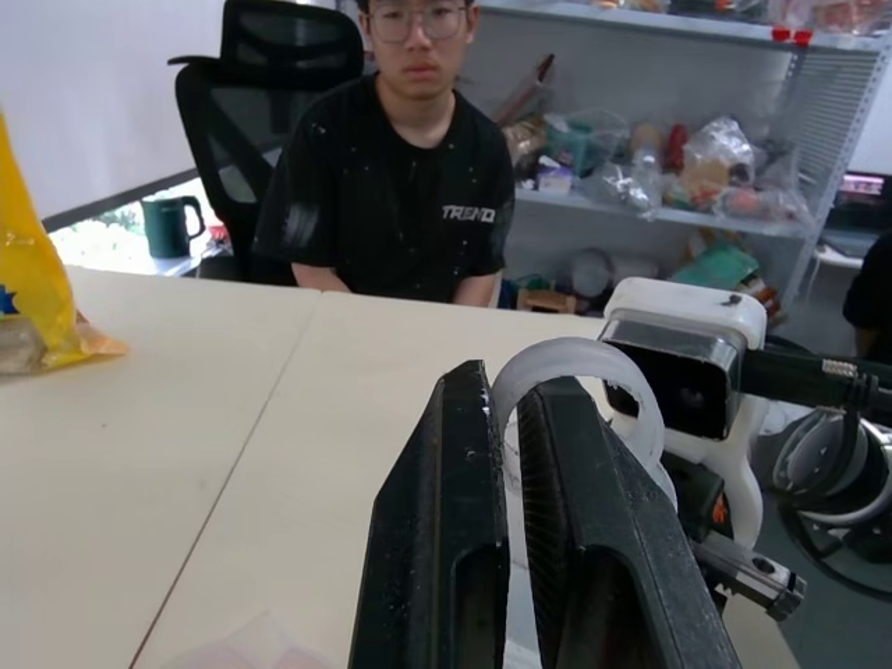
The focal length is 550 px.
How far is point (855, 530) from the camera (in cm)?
32.9
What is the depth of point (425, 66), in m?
0.826
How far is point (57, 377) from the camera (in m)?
0.475
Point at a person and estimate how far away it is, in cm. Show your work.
Position in the image: (406, 155)
Endpoints: (292, 134), (509, 157)
Span in the image = sqrt((509 - 292)**2 + (157 - 134)**2) = 218 px
Physical span ~ 38.3 cm
Depth = focal length * physical span / span in the image = 550 * 38.3 / 218 = 96.6 cm
